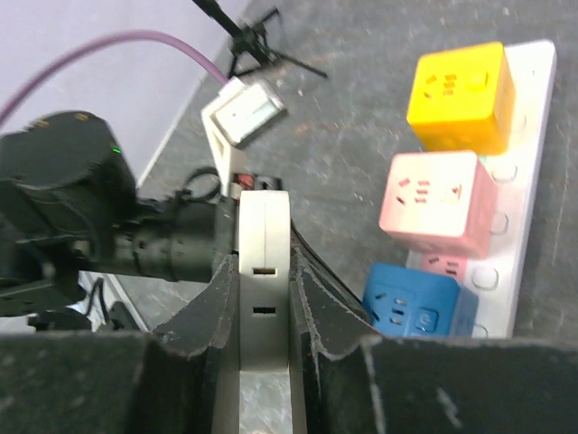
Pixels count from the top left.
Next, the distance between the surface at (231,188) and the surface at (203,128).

40.3 centimetres

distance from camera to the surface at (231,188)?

23.7 centimetres

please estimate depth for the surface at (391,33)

45.2 centimetres

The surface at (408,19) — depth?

44.3 centimetres

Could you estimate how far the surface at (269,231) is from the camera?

12.8 centimetres

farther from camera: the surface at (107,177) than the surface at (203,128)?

nope

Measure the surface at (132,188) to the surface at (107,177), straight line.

2.7 centimetres

